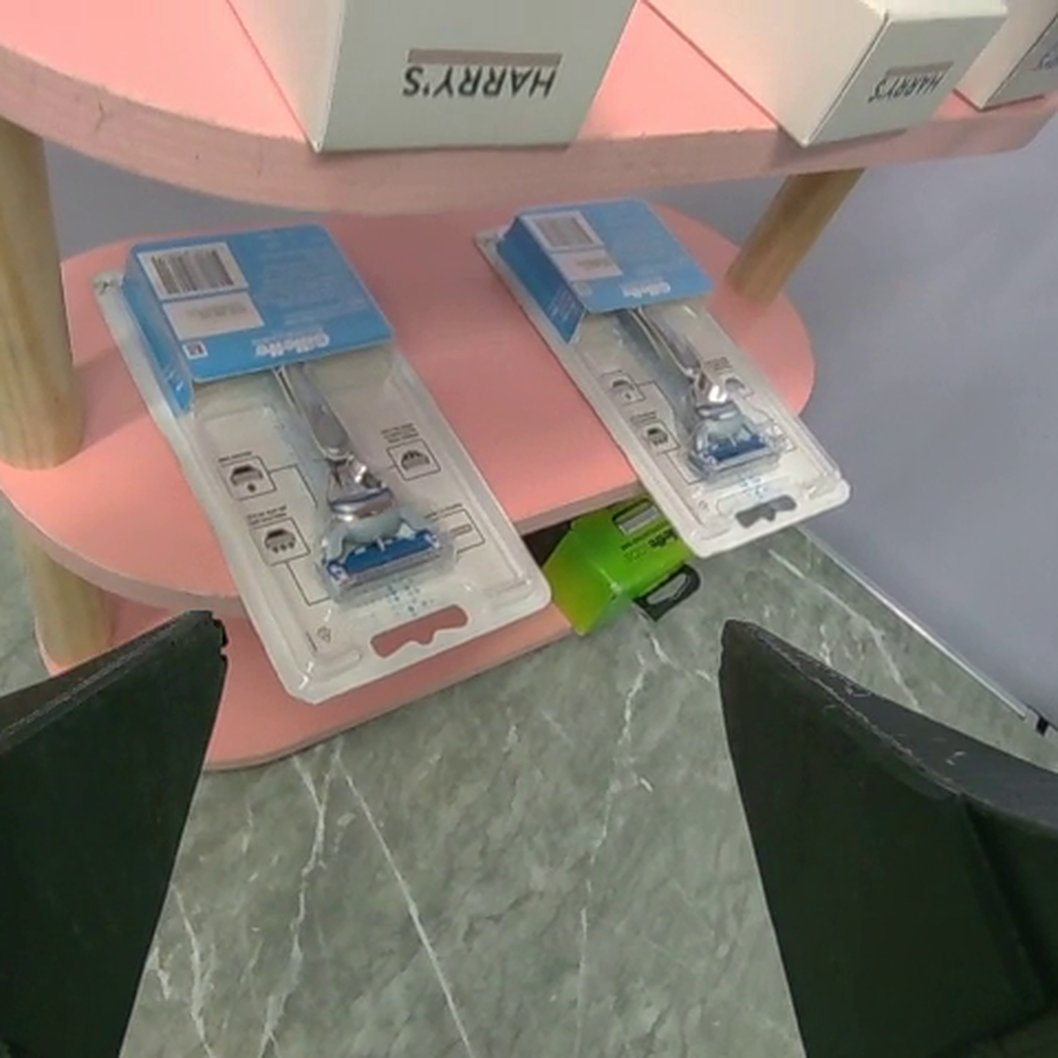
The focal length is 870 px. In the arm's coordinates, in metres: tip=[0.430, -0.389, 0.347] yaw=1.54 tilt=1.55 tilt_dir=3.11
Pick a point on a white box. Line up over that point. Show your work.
White box: pixel (378, 76)
Spot straight below the gripper: (287, 985)
Error right in the picture ≈ -0.034 m (measured in the arm's xy plane; from this camera angle, the point appears right of the landing spot)
Error up in the picture ≈ 0.069 m
Picture right, in the arm's axes = (cos(yaw), sin(yaw)) = (cos(1.54), sin(1.54)) = (0.031, 1.000)
Picture up, in the arm's axes = (-sin(yaw), cos(yaw)) = (-1.000, 0.031)
Move = error right × picture right + error up × picture up = -0.034 × (0.031, 1.000) + 0.069 × (-1.000, 0.031) = (-0.070, -0.032) m
Target = tip + move = (0.430, -0.389) + (-0.070, -0.032) = (0.360, -0.421) m
Length of the move = √((-0.070)² + (-0.032)²) = 0.077 m
Already lined up (within 0.02 m)? 0.077 ≥ 0.02, so no
